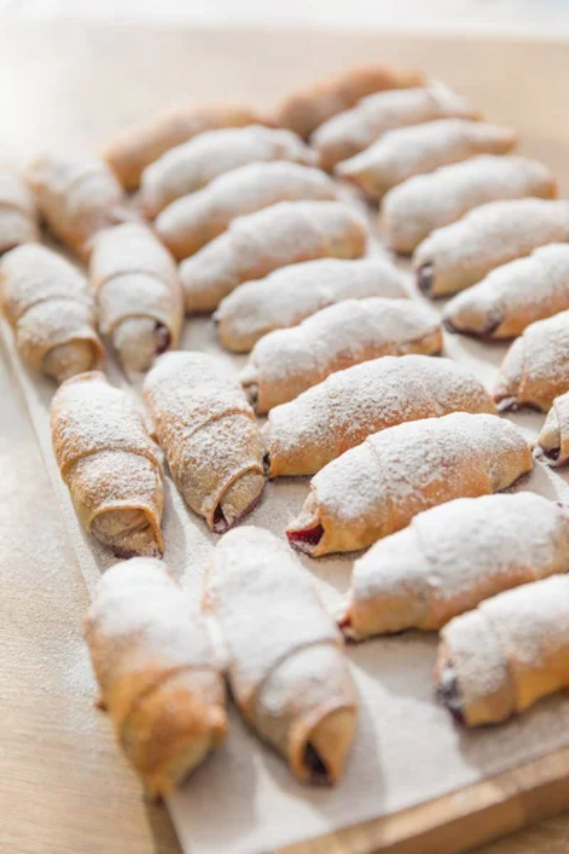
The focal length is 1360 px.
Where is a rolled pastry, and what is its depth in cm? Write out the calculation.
Position in the image: (290, 658)
Opposite edges: (236, 530), (333, 783)
Span in pixels = √((333 - 236)² + (783 - 530)²) = 271 px
Physical span ≈ 8.0 cm
Depth = focal length · physical span / span in pixels = 1360 · 8.0 / 271 = 40.1 cm
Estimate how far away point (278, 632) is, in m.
0.404
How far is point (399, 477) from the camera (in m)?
0.454
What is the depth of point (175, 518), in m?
0.483
